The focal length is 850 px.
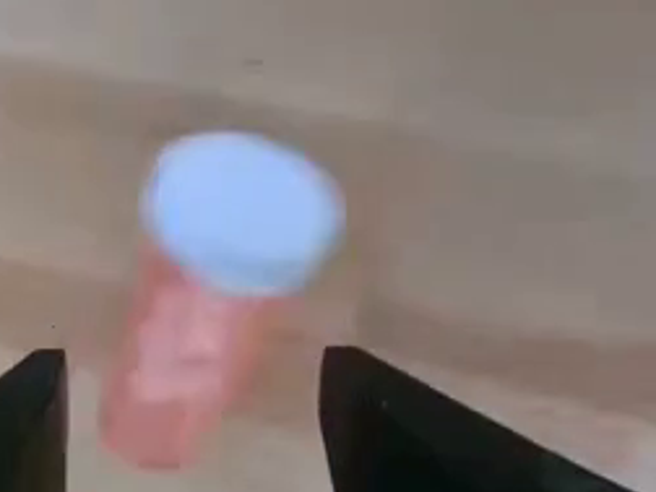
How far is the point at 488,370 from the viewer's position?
14.8 cm

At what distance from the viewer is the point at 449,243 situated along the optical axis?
0.14 metres

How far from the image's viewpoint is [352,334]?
0.15 m

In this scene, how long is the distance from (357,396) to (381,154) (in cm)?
4.2

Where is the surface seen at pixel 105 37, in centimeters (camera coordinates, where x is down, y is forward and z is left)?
(-3.2, 12.4, 3.4)

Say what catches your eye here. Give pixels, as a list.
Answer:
- pink bottle (204, 295)

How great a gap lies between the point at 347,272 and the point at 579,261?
3.4 centimetres

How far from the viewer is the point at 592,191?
0.13 metres

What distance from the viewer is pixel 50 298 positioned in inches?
6.32

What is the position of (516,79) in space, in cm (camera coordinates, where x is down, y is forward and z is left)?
(-2.2, 11.7, -2.4)

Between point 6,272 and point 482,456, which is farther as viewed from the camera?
point 6,272

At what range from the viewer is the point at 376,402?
9.4cm

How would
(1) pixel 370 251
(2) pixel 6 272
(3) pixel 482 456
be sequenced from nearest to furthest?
(3) pixel 482 456, (1) pixel 370 251, (2) pixel 6 272

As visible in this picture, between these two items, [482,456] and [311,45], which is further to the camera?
[311,45]

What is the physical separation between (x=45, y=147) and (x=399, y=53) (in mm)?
61

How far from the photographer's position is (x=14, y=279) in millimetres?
160

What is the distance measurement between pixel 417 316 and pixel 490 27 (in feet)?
0.17

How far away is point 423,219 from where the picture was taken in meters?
0.13
